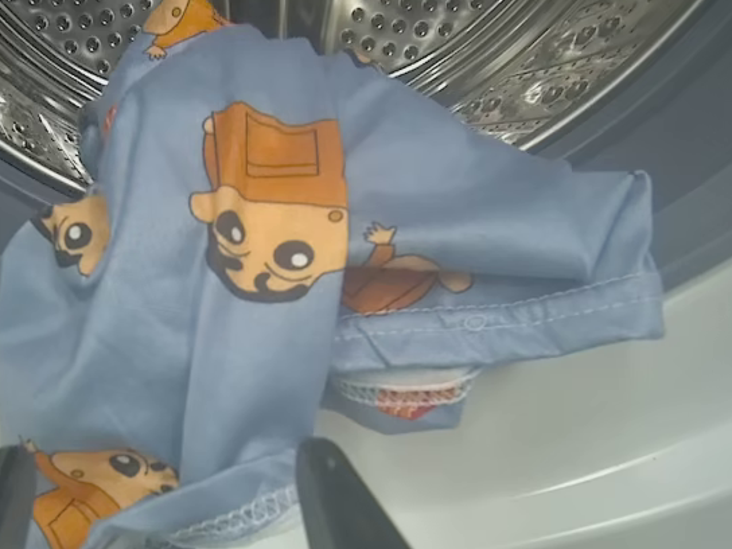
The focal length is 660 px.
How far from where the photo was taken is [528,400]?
22.7 cm

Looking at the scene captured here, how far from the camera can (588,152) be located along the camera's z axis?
0.218 meters

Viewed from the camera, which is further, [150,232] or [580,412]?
[580,412]

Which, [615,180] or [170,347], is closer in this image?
[170,347]

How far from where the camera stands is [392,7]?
435 millimetres

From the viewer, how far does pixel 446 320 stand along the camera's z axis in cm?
17.5

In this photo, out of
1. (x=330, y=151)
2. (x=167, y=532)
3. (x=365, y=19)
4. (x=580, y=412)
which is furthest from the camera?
(x=365, y=19)

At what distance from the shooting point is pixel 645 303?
0.174m

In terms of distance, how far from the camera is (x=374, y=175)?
16.8cm

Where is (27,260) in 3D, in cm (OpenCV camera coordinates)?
(-8.8, -0.5, 16.4)

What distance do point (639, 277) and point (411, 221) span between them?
5.4 cm

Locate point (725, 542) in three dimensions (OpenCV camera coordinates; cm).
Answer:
(12.6, 9.7, 26.9)

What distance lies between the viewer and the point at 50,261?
0.534 feet

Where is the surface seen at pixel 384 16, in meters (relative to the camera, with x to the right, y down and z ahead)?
(0.009, -0.155, 0.438)

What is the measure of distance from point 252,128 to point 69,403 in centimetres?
7.7

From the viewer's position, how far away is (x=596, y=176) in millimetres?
178

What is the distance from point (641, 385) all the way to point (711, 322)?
2.6 cm

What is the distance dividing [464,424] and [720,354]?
7.4 cm

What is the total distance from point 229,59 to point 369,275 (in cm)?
6.4

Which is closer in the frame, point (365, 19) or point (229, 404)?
point (229, 404)

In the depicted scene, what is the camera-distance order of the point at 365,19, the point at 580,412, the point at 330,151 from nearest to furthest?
the point at 330,151, the point at 580,412, the point at 365,19

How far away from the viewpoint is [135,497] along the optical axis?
0.502 ft

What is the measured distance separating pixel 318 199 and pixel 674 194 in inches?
3.60
